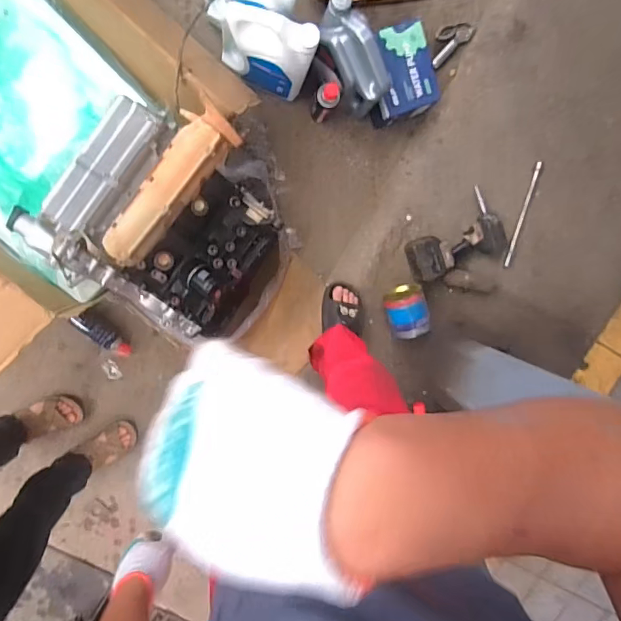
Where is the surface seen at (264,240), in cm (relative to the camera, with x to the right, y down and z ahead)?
(-12.1, -17.6, 113.1)

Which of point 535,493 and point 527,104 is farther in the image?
point 527,104

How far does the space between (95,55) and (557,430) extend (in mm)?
1226

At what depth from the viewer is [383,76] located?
3.520 feet

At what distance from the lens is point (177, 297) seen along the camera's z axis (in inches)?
41.53

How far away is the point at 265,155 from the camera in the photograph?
129.2 centimetres

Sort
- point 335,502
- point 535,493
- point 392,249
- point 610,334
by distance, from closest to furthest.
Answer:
point 335,502 → point 535,493 → point 392,249 → point 610,334

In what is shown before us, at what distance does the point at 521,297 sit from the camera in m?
1.441

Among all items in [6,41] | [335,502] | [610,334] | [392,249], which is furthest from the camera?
[610,334]

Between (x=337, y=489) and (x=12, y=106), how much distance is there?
1.254 meters

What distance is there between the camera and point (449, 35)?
132.5 cm

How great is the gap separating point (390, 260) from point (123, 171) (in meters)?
0.769

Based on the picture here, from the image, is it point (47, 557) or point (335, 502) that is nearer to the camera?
point (335, 502)

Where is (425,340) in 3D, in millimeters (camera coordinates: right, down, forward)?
(346, 91, 1404)

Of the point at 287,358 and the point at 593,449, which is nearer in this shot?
the point at 593,449

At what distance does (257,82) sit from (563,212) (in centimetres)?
97.5

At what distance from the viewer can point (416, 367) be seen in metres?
1.413

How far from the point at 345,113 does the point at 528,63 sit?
1.842ft

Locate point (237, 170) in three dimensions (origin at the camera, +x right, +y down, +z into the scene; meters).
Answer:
(-0.185, -0.347, 1.107)

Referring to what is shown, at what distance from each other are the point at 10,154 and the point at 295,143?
74.4 centimetres

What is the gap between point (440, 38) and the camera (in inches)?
52.29

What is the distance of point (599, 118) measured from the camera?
1375 mm

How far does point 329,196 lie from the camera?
4.267 feet
